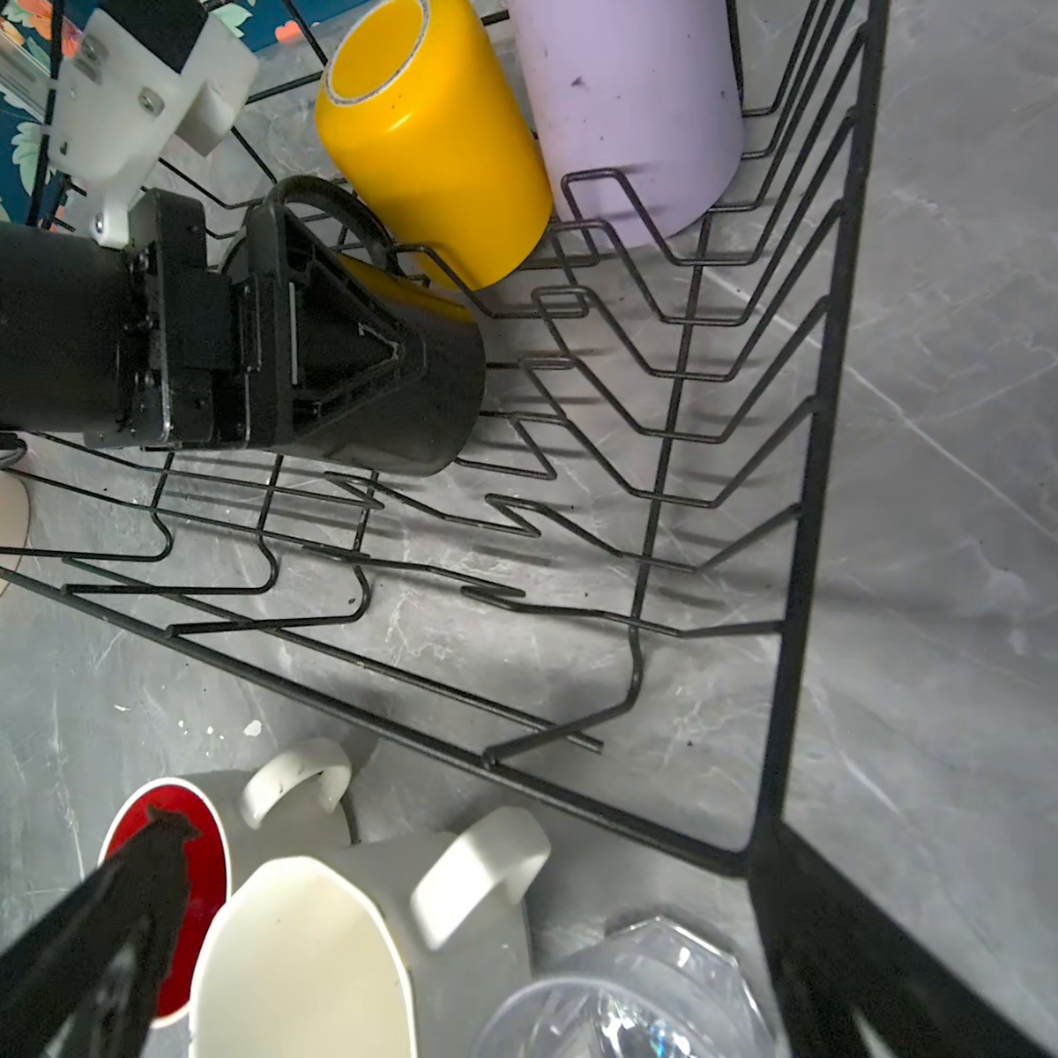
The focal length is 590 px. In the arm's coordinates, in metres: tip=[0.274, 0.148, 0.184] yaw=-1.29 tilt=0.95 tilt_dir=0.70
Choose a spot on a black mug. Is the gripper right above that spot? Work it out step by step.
Black mug: pixel (425, 421)
Going straight down, the gripper lands at: (576, 815)
Offset right in the image ~ -0.057 m
Offset up in the image ~ 0.125 m
Image right, in the arm's axes = (cos(yaw), sin(yaw)) = (cos(-1.29), sin(-1.29)) = (0.277, -0.961)
Image up, in the arm's axes = (-sin(yaw), cos(yaw)) = (0.961, 0.277)
Move = offset right * image right + offset up * image up = -0.057 * (0.277, -0.961) + 0.125 * (0.961, 0.277) = (0.104, 0.089) m
Target = tip + move = (0.274, 0.148) + (0.104, 0.089) = (0.378, 0.237) m
Length of the move = sqrt(0.104**2 + 0.089**2) = 0.137 m
Lined up (within 0.02 m)? 0.137 >= 0.02, so no
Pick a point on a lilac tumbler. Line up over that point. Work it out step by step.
Lilac tumbler: pixel (628, 111)
Going straight down, the gripper lands at: (576, 815)
Offset right in the image ~ 0.032 m
Offset up in the image ~ 0.220 m
Image right, in the arm's axes = (cos(yaw), sin(yaw)) = (cos(-1.29), sin(-1.29)) = (0.277, -0.961)
Image up, in the arm's axes = (-sin(yaw), cos(yaw)) = (0.961, 0.277)
Move = offset right * image right + offset up * image up = 0.032 * (0.277, -0.961) + 0.220 * (0.961, 0.277) = (0.220, 0.030) m
Target = tip + move = (0.274, 0.148) + (0.220, 0.030) = (0.494, 0.178) m
Length of the move = sqrt(0.220**2 + 0.030**2) = 0.222 m
Lined up to begin with (within 0.02 m)? 0.222 >= 0.02, so no
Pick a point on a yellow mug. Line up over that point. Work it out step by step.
Yellow mug: pixel (434, 155)
Going straight down, the gripper lands at: (576, 815)
Offset right in the image ~ -0.042 m
Offset up in the image ~ 0.226 m
Image right, in the arm's axes = (cos(yaw), sin(yaw)) = (cos(-1.29), sin(-1.29)) = (0.277, -0.961)
Image up, in the arm's axes = (-sin(yaw), cos(yaw)) = (0.961, 0.277)
Move = offset right * image right + offset up * image up = -0.042 * (0.277, -0.961) + 0.226 * (0.961, 0.277) = (0.206, 0.103) m
Target = tip + move = (0.274, 0.148) + (0.206, 0.103) = (0.480, 0.251) m
Length of the move = sqrt(0.206**2 + 0.103**2) = 0.230 m
Lined up to begin with (within 0.02 m)? 0.230 >= 0.02, so no
